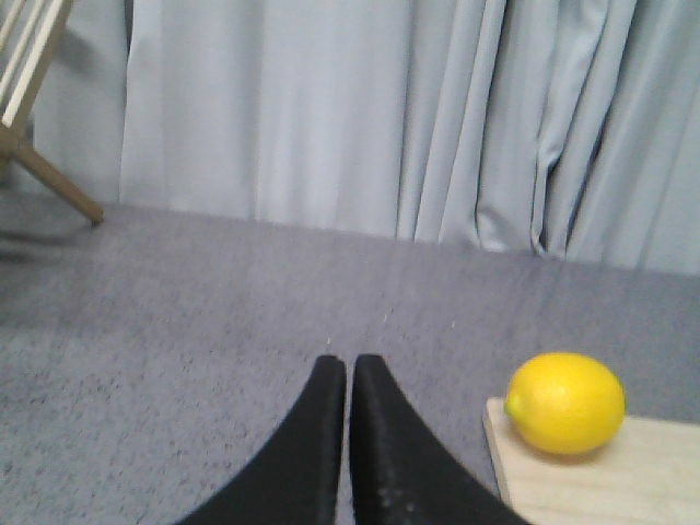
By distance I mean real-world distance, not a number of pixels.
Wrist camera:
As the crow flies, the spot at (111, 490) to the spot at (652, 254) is 729 millimetres.
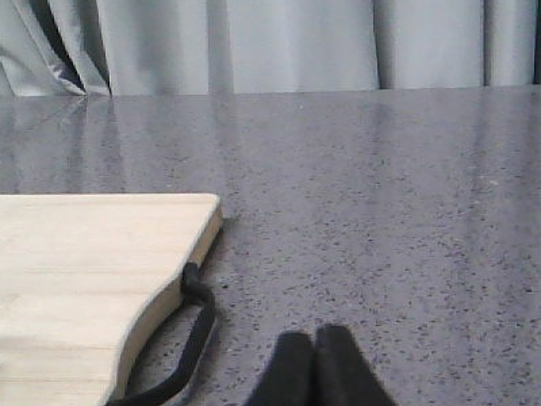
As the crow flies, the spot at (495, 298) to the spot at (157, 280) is 157 millimetres.
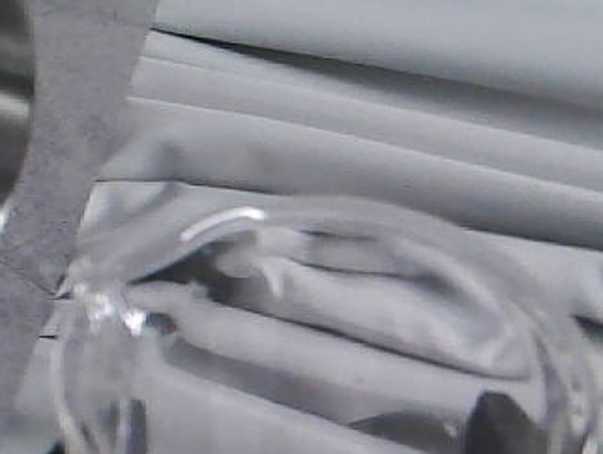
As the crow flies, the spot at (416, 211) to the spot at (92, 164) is 217 millimetres.
